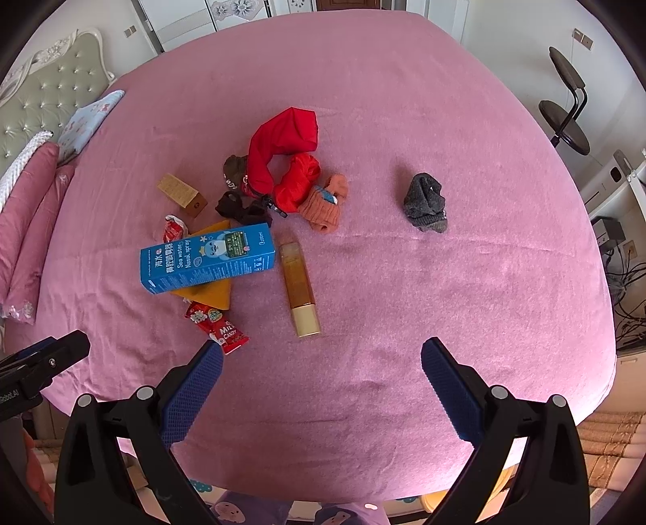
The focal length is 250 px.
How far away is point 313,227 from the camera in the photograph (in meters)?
0.323

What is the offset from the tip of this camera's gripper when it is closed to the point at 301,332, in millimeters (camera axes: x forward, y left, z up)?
(148, 24, -33)

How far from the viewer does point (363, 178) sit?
0.365 m

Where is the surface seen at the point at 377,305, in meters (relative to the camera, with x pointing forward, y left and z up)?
(0.301, -0.069, -0.042)

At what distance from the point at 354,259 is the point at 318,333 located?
0.349 feet

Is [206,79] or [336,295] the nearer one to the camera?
[336,295]

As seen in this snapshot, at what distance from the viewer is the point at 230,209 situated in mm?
352

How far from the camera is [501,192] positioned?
0.329m

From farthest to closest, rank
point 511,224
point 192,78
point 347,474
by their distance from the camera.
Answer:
point 192,78, point 511,224, point 347,474

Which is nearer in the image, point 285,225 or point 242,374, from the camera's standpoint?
point 242,374

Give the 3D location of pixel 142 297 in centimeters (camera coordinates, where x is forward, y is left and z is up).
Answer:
(34.8, 30.9, -4.5)

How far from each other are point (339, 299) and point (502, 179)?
0.365m

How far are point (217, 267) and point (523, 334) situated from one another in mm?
417

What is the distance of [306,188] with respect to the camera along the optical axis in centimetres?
33.4

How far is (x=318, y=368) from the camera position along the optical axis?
285 mm

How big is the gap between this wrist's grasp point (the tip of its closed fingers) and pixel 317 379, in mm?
177

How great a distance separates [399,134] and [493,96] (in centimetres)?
39.7

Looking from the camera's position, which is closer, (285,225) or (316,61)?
(285,225)

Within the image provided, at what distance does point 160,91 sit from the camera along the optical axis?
622mm

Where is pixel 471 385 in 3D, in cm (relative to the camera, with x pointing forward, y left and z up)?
(7.1, -5.4, -4.1)

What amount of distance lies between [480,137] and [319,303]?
0.450m

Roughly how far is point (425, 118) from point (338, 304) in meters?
0.403

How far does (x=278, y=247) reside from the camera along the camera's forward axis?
34.3 centimetres

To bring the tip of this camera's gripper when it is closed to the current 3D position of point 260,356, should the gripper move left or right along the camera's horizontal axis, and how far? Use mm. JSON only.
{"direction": "left", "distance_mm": 78}

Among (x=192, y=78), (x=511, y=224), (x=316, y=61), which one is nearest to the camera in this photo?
(x=511, y=224)

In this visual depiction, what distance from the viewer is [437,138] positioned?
37.8cm

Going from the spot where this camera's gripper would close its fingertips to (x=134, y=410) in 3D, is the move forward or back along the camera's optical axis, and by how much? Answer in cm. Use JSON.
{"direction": "back", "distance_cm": 7.4}
